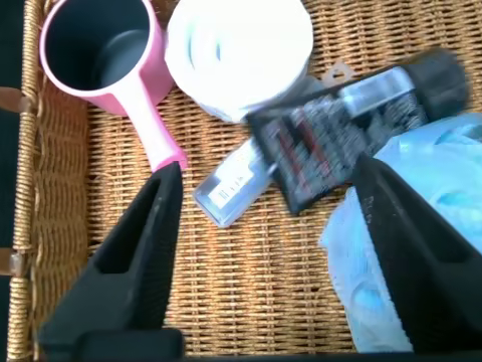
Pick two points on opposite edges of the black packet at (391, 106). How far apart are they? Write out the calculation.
Physical span ~ 12.9 cm
Edges: (272, 164), (464, 72)
Apparent span = sqrt((464 - 272)**2 + (164 - 72)**2) = 213 px
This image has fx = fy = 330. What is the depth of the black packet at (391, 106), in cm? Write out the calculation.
Depth = focal length * physical span / apparent span = 330 * 12.9 / 213 = 20.0 cm
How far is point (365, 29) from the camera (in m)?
0.254
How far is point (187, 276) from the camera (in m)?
0.247
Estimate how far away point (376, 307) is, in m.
0.140
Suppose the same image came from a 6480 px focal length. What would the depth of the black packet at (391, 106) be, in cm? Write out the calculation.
Depth = focal length * physical span / apparent span = 6480 * 12.9 / 213 = 392.5 cm
